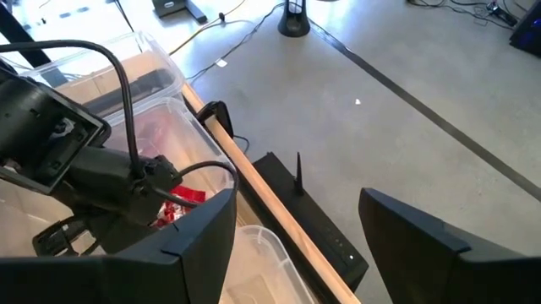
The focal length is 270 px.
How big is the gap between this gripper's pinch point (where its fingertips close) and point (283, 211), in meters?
0.34

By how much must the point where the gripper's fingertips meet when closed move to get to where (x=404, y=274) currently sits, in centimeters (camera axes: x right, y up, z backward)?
(2.5, -1.6, 3.3)

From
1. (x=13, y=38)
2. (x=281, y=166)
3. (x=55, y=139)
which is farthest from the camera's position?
(x=13, y=38)

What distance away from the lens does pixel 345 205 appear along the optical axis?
4.419ft

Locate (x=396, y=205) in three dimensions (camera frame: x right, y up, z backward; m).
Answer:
(0.039, -0.017, -0.088)

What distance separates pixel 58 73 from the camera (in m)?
0.52

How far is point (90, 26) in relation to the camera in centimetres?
216.6

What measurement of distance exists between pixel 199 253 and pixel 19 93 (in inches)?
9.72

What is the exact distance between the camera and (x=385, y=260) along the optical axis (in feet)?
0.28

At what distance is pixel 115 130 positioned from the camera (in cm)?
36.9

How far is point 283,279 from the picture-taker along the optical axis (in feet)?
0.91

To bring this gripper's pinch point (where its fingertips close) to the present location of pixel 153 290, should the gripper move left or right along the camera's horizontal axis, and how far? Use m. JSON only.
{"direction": "left", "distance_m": 0.032}

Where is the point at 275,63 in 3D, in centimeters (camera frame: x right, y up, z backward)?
(0.2, 61.5, -190.6)

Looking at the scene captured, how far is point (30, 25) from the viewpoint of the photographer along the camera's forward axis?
85.32 inches

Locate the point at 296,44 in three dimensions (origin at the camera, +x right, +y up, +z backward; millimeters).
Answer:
(151, 795, -2019)

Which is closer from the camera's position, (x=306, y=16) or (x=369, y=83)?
(x=369, y=83)

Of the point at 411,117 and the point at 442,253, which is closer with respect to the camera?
the point at 442,253

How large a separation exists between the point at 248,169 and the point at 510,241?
4.631 ft

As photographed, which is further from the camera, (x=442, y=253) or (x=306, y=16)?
(x=306, y=16)

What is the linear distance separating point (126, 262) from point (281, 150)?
1483mm

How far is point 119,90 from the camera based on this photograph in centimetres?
57.1

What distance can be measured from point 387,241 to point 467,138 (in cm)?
181.6

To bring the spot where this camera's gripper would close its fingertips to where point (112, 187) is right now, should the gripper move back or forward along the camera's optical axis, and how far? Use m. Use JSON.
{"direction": "forward", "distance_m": 0.134}

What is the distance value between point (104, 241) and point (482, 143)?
1.85 metres

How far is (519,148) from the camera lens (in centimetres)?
152.0

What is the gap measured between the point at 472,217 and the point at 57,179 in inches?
62.49

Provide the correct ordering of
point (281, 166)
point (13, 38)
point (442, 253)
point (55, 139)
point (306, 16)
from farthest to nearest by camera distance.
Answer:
1. point (306, 16)
2. point (13, 38)
3. point (281, 166)
4. point (55, 139)
5. point (442, 253)
